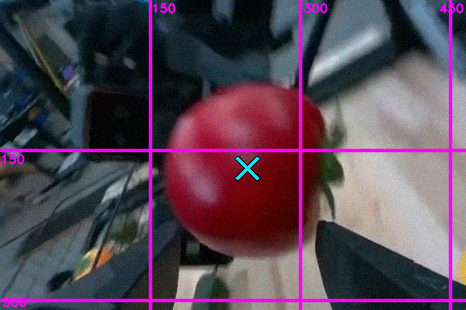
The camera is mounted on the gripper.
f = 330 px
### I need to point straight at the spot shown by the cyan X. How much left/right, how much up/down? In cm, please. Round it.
left 0 / up 2

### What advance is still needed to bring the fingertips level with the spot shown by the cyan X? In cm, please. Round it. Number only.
1

